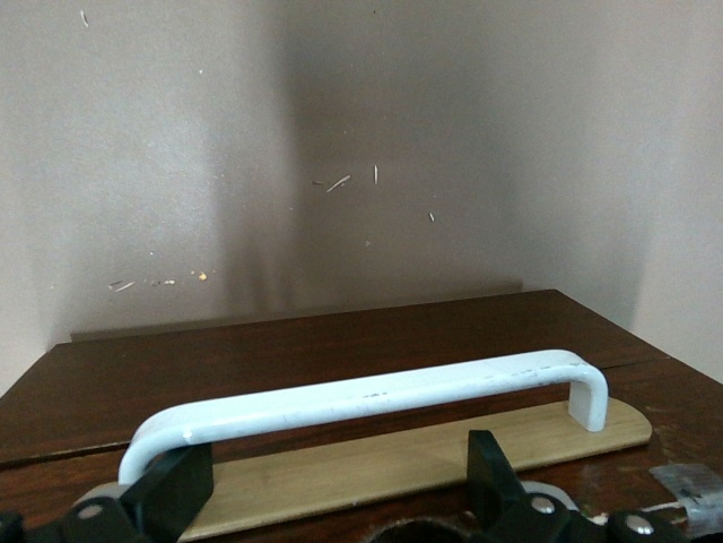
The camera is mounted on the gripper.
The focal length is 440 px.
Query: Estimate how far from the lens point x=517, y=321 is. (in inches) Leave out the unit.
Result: 10.5
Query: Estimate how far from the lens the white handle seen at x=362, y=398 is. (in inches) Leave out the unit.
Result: 5.4
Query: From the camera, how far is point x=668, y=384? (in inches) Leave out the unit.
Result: 7.9
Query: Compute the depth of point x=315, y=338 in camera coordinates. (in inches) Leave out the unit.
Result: 10.0
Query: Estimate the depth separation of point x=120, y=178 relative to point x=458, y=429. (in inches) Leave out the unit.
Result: 2.8
